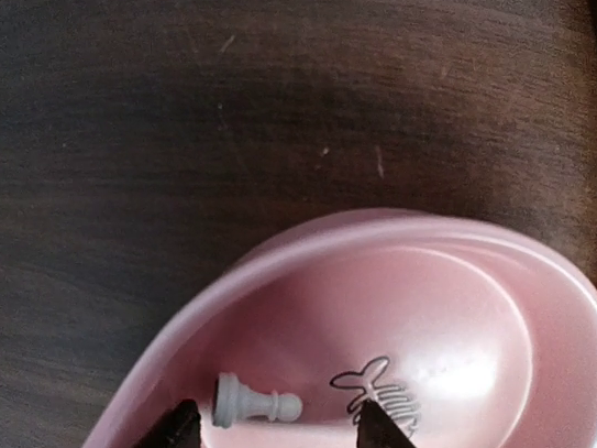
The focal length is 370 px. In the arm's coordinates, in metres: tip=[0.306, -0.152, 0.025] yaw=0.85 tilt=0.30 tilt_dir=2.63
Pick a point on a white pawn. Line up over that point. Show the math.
White pawn: pixel (238, 403)
Spot straight below the gripper: (281, 405)
Error right in the picture ≈ -0.012 m
Error up in the picture ≈ 0.004 m
Picture right, in the arm's axes = (cos(yaw), sin(yaw)) = (cos(0.85), sin(0.85)) = (0.660, 0.751)
Picture up, in the arm's axes = (-sin(yaw), cos(yaw)) = (-0.751, 0.660)
Move = error right × picture right + error up × picture up = -0.012 × (0.660, 0.751) + 0.004 × (-0.751, 0.660) = (-0.011, -0.006) m
New position = tip + move = (0.306, -0.152) + (-0.011, -0.006) = (0.295, -0.158) m
Length of the move = √((-0.011)² + (-0.006)²) = 0.013 m
Lined up before the move (within 0.02 m)? 0.013 < 0.02, so yes
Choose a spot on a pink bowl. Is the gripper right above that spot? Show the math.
Pink bowl: pixel (479, 337)
Spot straight below the gripper: (281, 405)
Error right in the picture ≈ 0.059 m
Error up in the picture ≈ 0.020 m
Picture right, in the arm's axes = (cos(yaw), sin(yaw)) = (cos(0.85), sin(0.85)) = (0.660, 0.751)
Picture up, in the arm's axes = (-sin(yaw), cos(yaw)) = (-0.751, 0.660)
Move = error right × picture right + error up × picture up = 0.059 × (0.660, 0.751) + 0.020 × (-0.751, 0.660) = (0.024, 0.058) m
New position = tip + move = (0.306, -0.152) + (0.024, 0.058) = (0.330, -0.094) m
Length of the move = √(0.024² + 0.058²) = 0.063 m
Lined up (within 0.02 m)? 0.063 ≥ 0.02, so no
